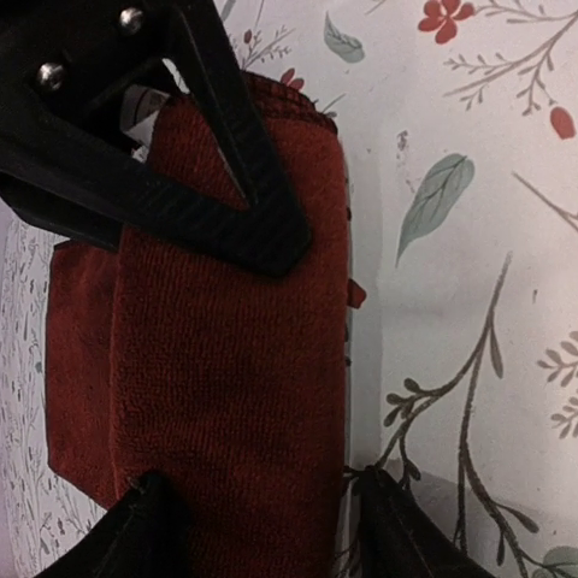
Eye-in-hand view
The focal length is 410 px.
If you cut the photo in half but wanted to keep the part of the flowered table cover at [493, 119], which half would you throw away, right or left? Left
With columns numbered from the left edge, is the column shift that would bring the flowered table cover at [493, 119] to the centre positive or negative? Negative
